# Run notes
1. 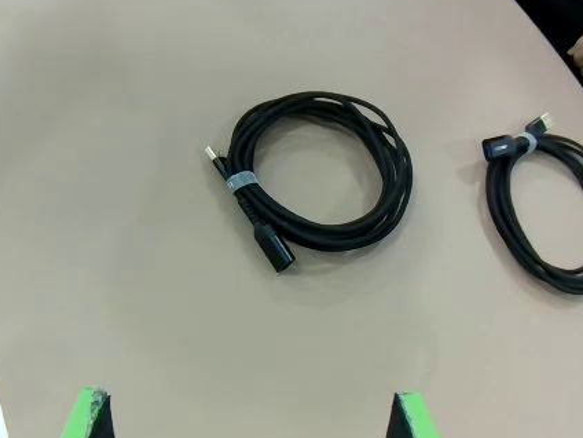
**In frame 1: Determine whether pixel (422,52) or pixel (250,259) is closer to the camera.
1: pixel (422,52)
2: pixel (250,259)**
2: pixel (250,259)

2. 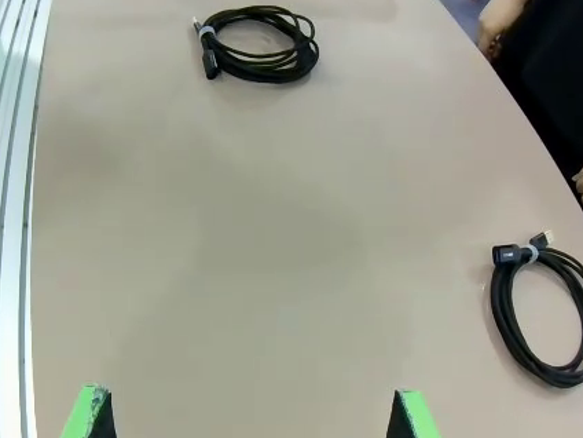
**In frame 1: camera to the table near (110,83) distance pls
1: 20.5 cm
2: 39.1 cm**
2: 39.1 cm

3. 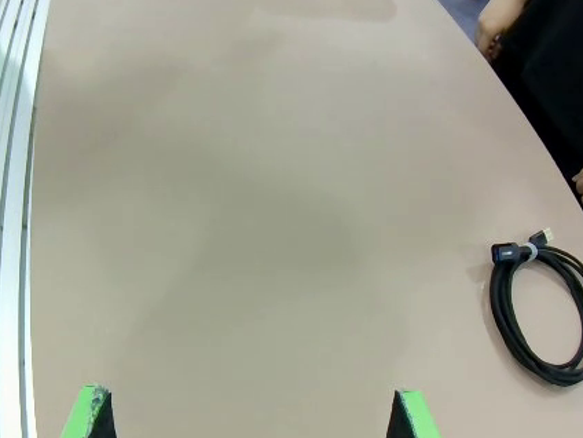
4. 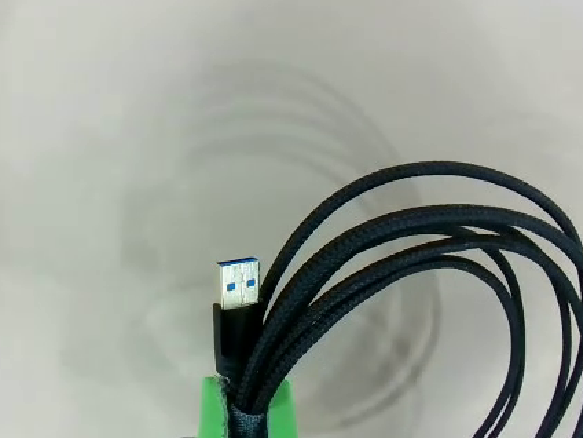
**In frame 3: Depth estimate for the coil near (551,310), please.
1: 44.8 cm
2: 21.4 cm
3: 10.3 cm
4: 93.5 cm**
1: 44.8 cm

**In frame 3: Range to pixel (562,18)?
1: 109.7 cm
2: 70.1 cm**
2: 70.1 cm

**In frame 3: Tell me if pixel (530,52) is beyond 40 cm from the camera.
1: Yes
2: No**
1: Yes

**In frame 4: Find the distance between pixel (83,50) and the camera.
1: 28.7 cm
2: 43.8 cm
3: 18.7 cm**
3: 18.7 cm

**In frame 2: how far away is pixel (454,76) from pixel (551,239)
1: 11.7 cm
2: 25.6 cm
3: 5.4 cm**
2: 25.6 cm

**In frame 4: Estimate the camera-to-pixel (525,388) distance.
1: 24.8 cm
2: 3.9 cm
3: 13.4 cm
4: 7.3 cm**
1: 24.8 cm

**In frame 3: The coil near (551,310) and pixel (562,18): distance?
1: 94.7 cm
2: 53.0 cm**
2: 53.0 cm

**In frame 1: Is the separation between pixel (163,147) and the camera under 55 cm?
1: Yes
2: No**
1: Yes

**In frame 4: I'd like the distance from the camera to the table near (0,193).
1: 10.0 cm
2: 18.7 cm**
2: 18.7 cm

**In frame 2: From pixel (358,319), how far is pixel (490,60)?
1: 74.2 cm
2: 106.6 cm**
1: 74.2 cm

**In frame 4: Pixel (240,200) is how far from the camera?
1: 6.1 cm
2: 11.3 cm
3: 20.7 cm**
3: 20.7 cm

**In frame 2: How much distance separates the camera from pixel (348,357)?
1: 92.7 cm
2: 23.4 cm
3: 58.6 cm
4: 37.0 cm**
4: 37.0 cm

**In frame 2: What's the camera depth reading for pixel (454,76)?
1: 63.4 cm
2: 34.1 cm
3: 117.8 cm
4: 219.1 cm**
1: 63.4 cm

